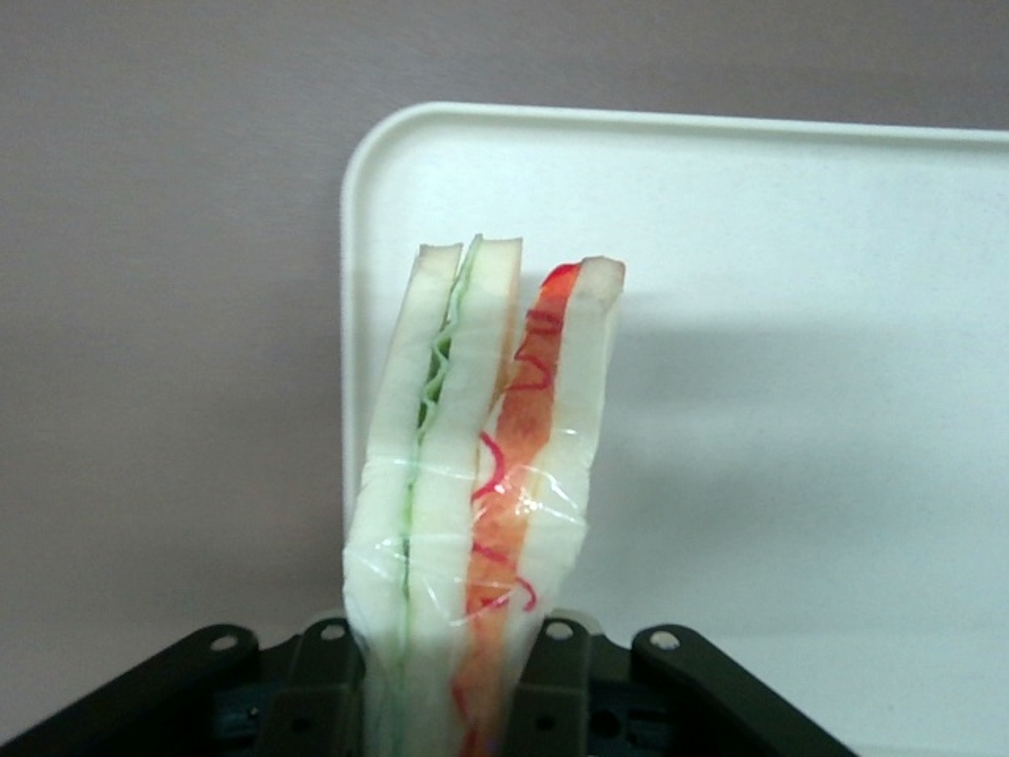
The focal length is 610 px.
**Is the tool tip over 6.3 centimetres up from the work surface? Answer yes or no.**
yes

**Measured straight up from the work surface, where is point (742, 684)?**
about 15.0 centimetres

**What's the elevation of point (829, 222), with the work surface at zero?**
about 0.0 centimetres

